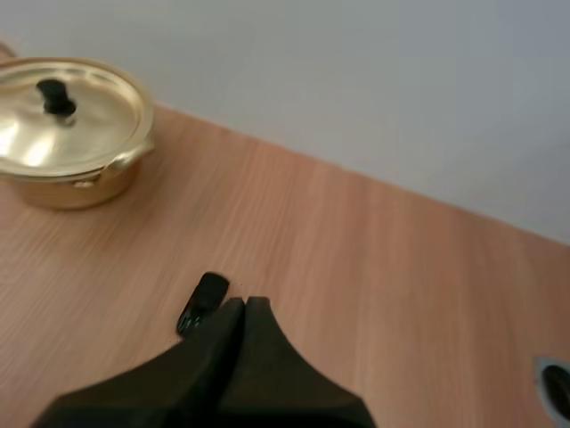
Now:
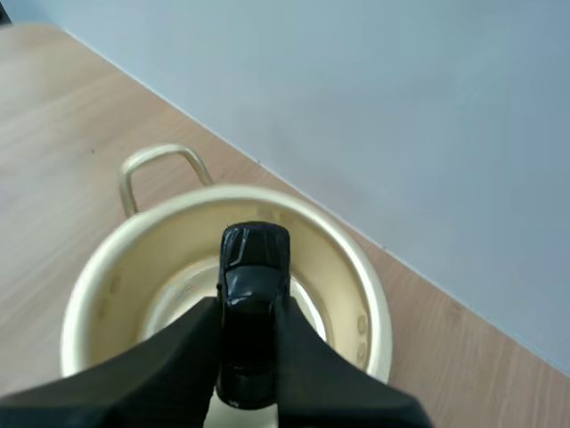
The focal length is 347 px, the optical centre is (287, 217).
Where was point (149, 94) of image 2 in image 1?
out of view
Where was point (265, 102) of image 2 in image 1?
[68, 24]
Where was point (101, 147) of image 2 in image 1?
out of view
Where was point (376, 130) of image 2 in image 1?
[138, 24]
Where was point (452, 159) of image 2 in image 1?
[179, 30]
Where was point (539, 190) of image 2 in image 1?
[218, 34]
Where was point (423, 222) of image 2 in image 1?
[187, 79]
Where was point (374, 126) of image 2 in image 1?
[136, 22]
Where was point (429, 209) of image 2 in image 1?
[186, 69]
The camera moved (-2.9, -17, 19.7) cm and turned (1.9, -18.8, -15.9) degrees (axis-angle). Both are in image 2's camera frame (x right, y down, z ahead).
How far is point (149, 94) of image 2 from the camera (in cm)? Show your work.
Same point in image 1: out of view, so can't triangulate
Depth by eye ≈ 36.0 cm
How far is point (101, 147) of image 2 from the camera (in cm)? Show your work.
Same point in image 1: out of view, so can't triangulate
Depth by eye ≈ 31.3 cm
